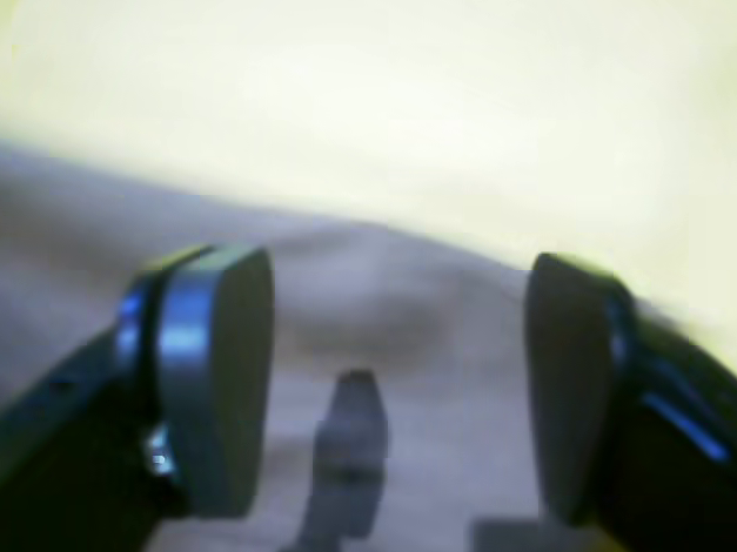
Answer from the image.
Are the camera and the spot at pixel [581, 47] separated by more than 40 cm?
No.
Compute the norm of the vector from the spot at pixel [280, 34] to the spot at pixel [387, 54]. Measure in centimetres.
Around 3.7 cm, point to point.
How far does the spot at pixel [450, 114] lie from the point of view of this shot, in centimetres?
I'd estimate 21.9 cm.
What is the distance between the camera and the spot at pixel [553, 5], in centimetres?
Around 22.7 cm.
